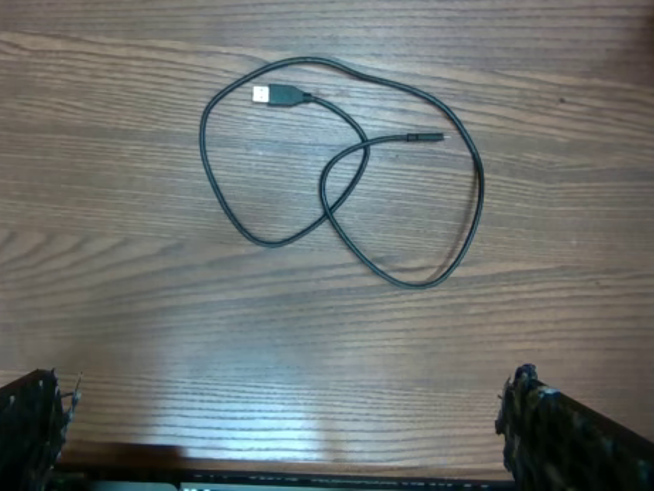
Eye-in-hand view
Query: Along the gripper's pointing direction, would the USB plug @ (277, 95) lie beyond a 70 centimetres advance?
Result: No
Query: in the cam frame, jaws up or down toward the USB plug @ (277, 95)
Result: Up
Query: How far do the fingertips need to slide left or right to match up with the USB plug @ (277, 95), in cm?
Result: 1.0 centimetres left
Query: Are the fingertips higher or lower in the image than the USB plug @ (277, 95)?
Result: Lower
